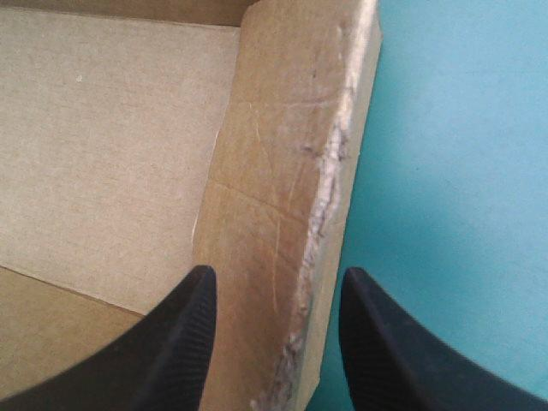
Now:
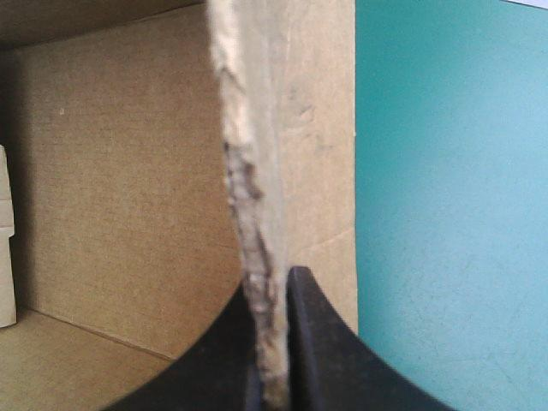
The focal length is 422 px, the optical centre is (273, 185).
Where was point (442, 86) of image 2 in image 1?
out of view
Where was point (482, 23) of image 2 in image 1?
out of view
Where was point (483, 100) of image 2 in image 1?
out of view
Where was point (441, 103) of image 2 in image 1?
out of view
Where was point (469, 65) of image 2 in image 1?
out of view
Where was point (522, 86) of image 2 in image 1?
out of view
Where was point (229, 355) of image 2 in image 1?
on the gripper
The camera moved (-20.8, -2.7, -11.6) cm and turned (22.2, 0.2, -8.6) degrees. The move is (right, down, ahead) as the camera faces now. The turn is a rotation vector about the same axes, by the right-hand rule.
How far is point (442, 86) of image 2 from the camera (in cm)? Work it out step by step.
Match in image 1: out of view, so can't triangulate
Estimated depth ≈ 42.6 cm
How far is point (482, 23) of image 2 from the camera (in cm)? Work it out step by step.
Match in image 1: out of view, so can't triangulate
Estimated depth ≈ 43.5 cm
